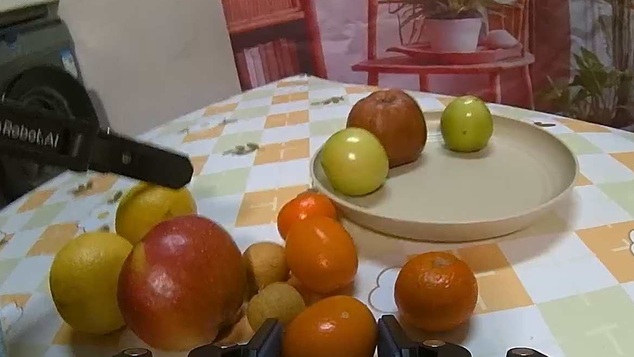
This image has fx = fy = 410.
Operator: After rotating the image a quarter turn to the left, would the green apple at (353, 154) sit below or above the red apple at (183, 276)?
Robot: Above.
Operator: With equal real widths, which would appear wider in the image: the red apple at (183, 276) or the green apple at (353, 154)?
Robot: The red apple.
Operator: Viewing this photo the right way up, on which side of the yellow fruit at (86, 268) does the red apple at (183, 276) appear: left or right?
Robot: Right.
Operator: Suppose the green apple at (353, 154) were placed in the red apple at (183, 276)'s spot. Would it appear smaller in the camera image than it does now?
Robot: No.
